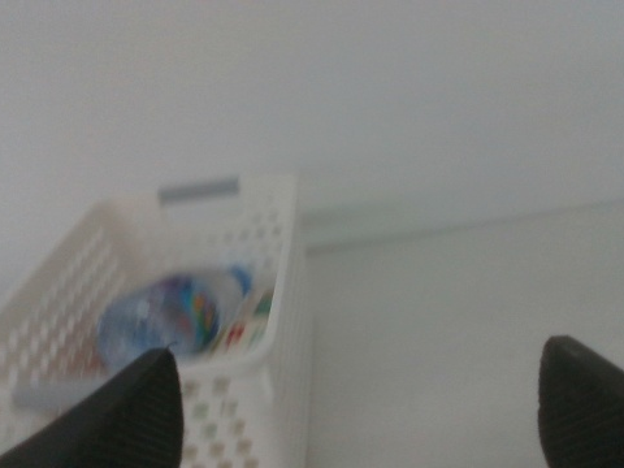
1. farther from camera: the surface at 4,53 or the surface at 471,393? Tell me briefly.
Looks like the surface at 4,53.
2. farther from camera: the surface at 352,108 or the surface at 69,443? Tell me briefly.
Looks like the surface at 352,108.
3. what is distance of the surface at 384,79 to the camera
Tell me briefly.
I'd estimate 23.2 inches.
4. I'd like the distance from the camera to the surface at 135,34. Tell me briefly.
21.8 inches or so.
